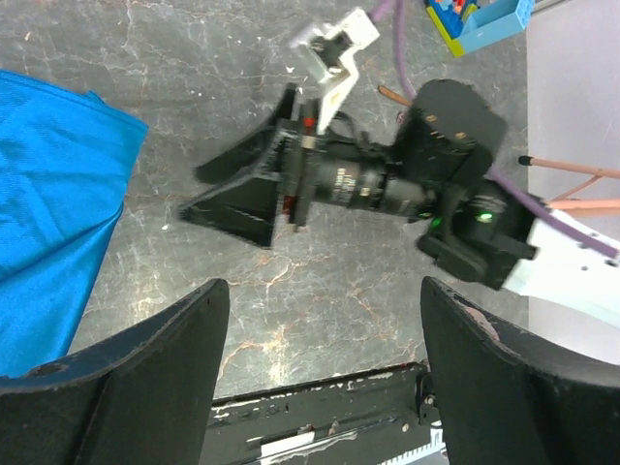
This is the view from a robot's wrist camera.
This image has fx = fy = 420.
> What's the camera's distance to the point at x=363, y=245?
The depth is 53.4 cm.
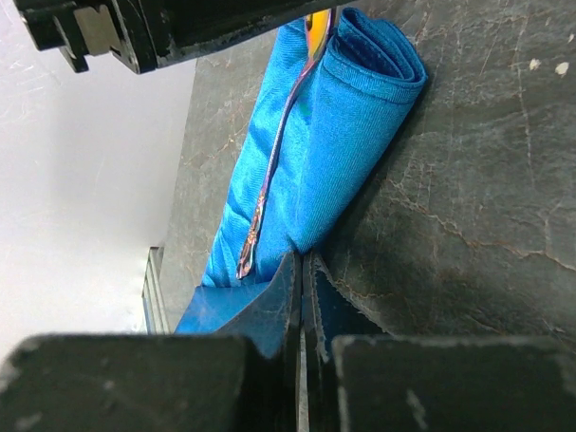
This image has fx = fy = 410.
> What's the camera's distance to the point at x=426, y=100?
The depth is 12.4 cm.
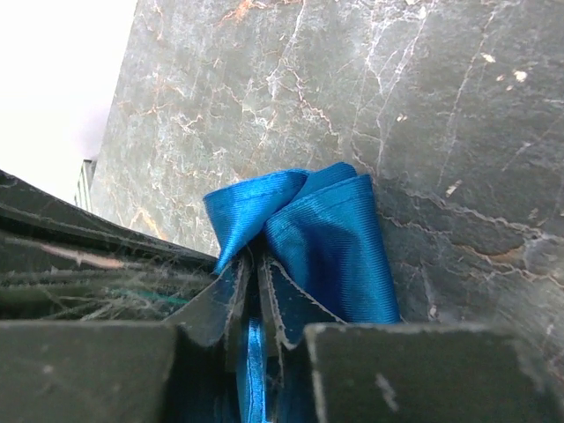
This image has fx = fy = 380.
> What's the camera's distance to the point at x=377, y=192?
The depth is 13.1 cm.
